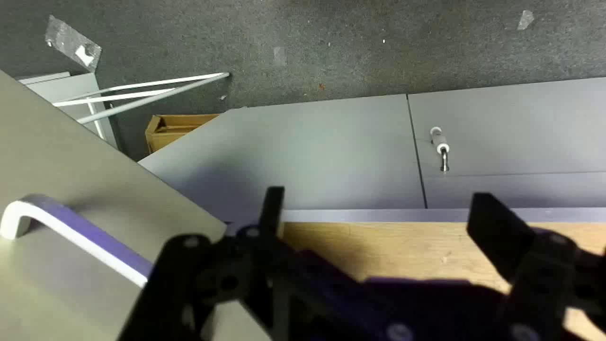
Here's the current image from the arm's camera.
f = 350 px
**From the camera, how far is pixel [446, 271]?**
Approximately 47.3 cm.

